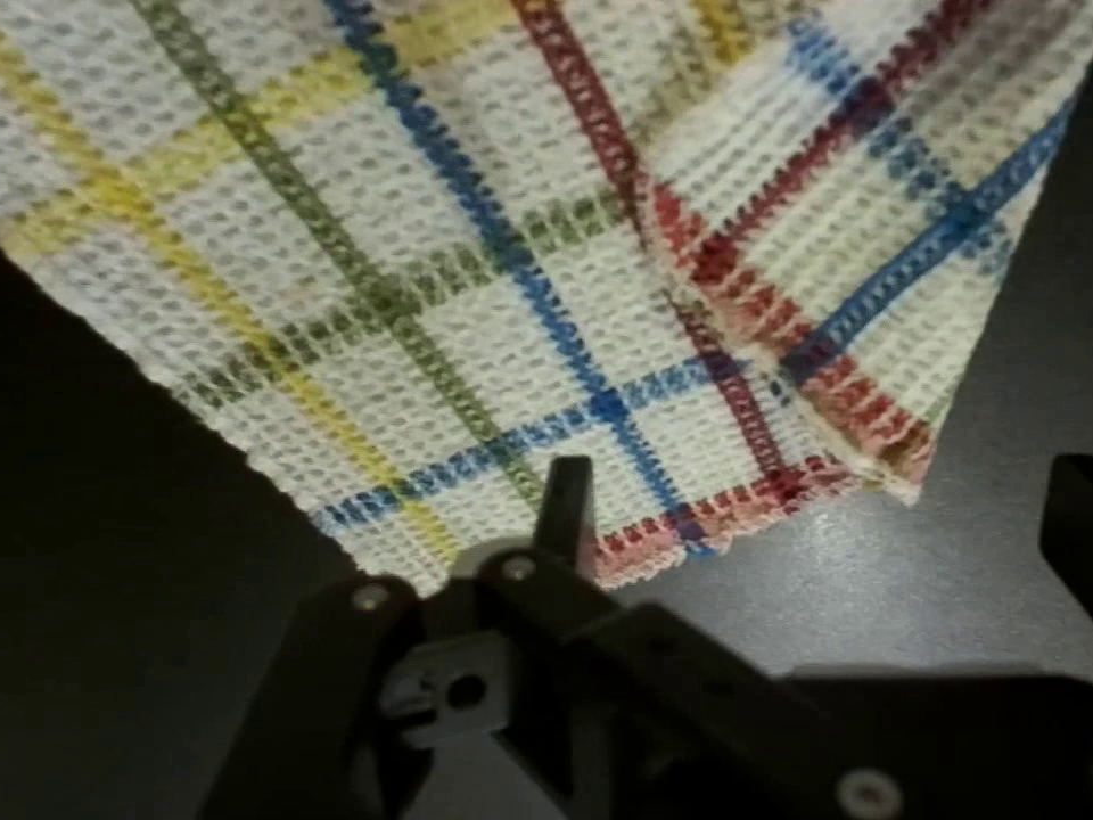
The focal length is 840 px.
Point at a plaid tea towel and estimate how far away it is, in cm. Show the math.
Pixel: (448, 286)
Endpoints: (48, 294), (996, 294)
Size in the image = 996 − 48 = 948 px
Physical size ≈ 18.9 cm
Distance = focal length × physical size / size in the image = 840 × 18.9 / 948 = 16.7 cm
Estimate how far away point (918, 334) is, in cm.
17.7
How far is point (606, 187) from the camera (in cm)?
15.9
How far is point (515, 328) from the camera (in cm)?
17.5
